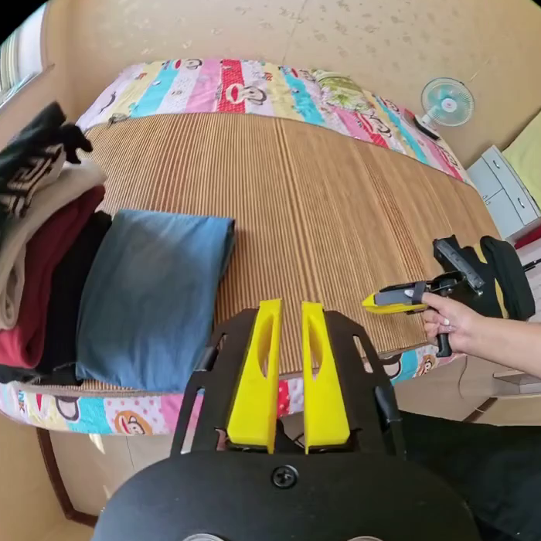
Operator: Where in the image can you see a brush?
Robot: No brush in view, so I can't say.
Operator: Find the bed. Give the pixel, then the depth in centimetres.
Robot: (353, 207), 52.5 cm
